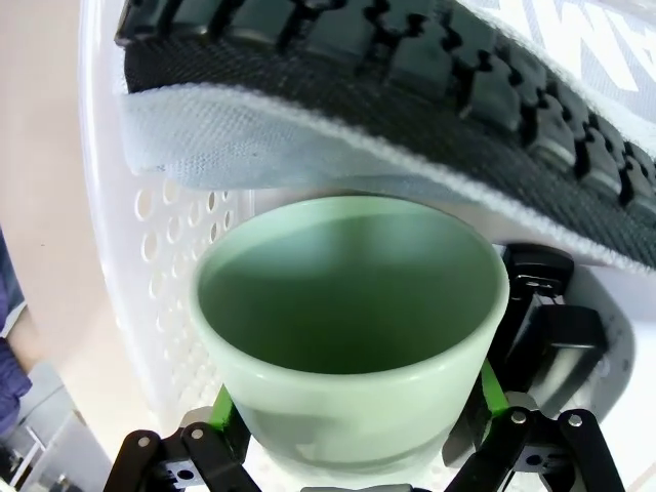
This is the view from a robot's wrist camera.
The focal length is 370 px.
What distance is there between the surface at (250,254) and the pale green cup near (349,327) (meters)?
0.049 meters
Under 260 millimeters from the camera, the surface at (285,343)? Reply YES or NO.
YES
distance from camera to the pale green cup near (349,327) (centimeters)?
13.8 centimeters
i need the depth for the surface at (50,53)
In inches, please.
4.8 inches
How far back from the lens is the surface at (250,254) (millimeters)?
111 millimeters
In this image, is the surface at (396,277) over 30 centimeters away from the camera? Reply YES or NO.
NO
